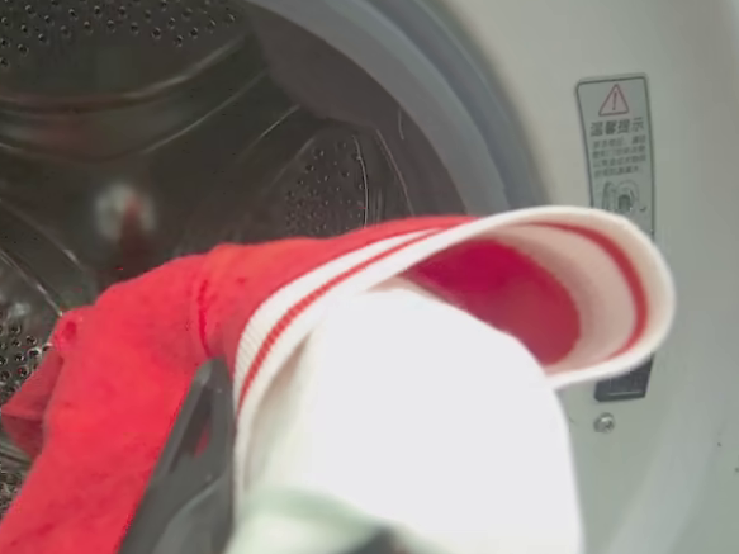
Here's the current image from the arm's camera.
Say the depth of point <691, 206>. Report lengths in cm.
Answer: 23.4
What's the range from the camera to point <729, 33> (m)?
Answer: 0.207
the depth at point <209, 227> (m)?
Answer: 0.503
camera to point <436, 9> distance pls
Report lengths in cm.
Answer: 18.5
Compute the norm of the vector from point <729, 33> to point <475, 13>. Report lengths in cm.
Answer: 7.7
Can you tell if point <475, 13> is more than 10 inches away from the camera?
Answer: No
